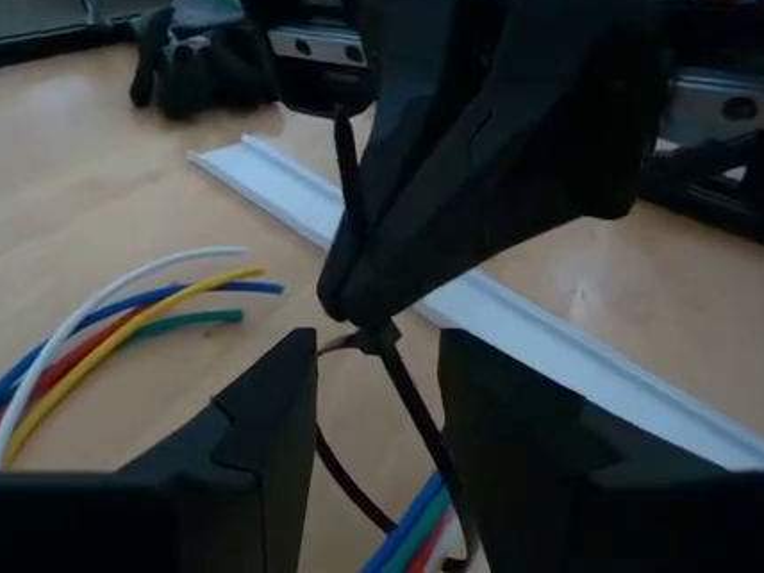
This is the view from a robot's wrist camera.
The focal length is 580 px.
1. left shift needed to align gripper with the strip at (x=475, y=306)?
no
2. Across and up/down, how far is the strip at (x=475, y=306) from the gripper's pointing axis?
The sideways and vertical offset from the gripper's axis to the strip at (x=475, y=306) is 6.9 centimeters to the right and 7.8 centimeters down.
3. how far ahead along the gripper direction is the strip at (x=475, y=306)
To be level with the strip at (x=475, y=306), the gripper must still advance 19.2 centimeters.
